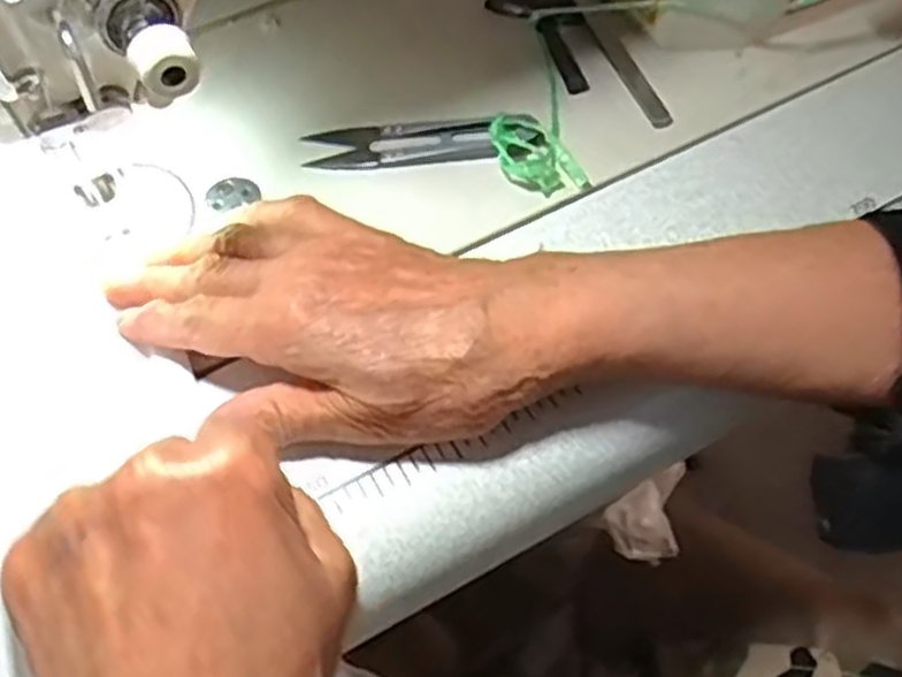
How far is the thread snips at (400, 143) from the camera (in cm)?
38.0
